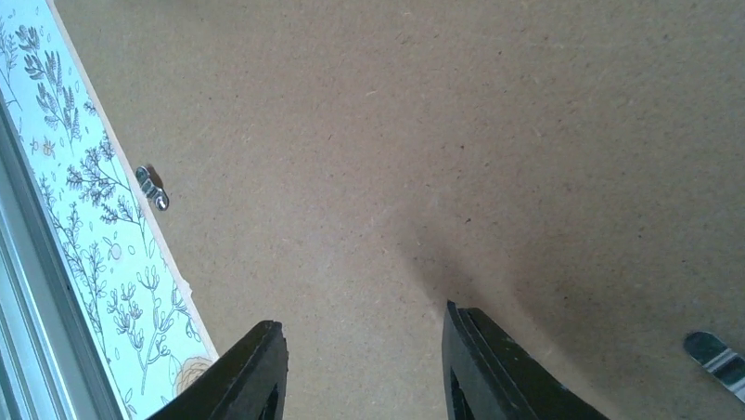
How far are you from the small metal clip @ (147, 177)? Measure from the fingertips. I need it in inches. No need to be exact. The fingertips are 5 inches from the small metal clip @ (147, 177).
